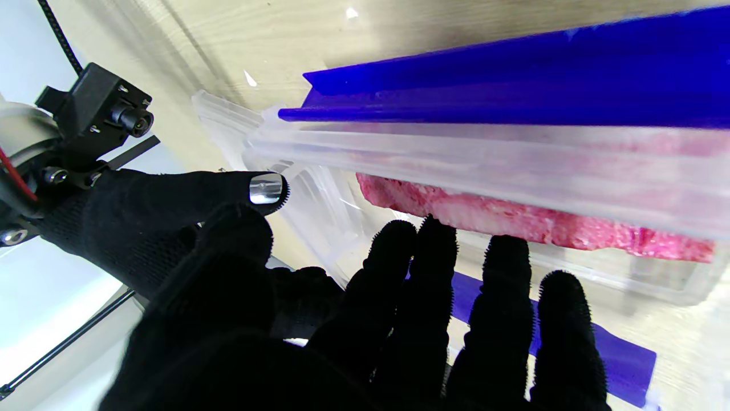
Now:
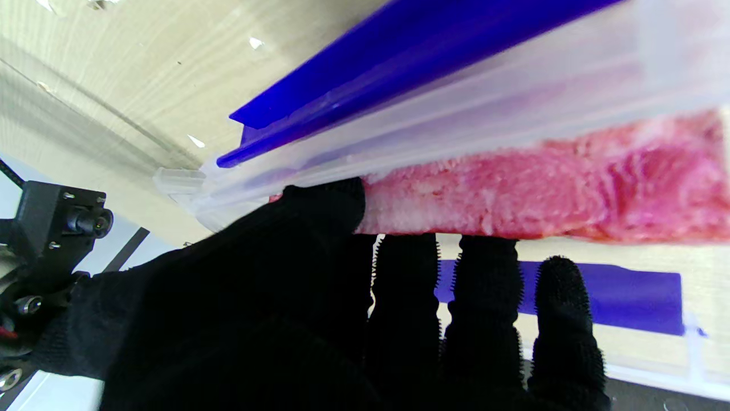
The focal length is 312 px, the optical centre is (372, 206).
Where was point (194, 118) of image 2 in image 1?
[258, 58]
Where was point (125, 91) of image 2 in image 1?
[202, 9]
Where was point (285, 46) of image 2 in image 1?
[379, 27]
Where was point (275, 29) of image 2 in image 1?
[377, 9]
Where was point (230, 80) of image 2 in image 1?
[310, 37]
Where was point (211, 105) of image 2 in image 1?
[280, 52]
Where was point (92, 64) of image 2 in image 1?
out of view
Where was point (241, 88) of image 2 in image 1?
[318, 48]
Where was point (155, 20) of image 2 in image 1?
out of view
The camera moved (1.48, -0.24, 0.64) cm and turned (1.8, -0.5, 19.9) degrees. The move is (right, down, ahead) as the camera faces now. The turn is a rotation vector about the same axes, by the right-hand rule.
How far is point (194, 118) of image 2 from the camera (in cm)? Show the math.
Same point in image 1: (258, 58)
Lens distortion: small
Without the rotation = (258, 58) rotated by (-1.8, 0.5, -19.9) degrees = (221, 116)
Shift in x = 221 - 194 = 27 px
Pixels from centre = 221 - 372 = -151 px
Depth = (focal length * move right - pixels from centre * move ahead) / shift = (312 * 1.48 - (-151) * 0.64) / 27 = (461.76 - (-96.64)) / 27 = 558.4 / 27 = 20.7 cm
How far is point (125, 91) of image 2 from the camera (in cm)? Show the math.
Same point in image 1: (202, 9)
Lens distortion: small
Without the rotation = (202, 9) rotated by (-1.8, 0.5, -19.9) degrees = (154, 90)
Shift in x = 154 - 125 = 29 px
Pixels from centre = 154 - 372 = -218 px
Depth = (focal length * move right - pixels from centre * move ahead) / shift = (312 * 1.48 - (-218) * 0.64) / 29 = (461.76 - (-139.52)) / 29 = 601.28 / 29 = 20.7 cm
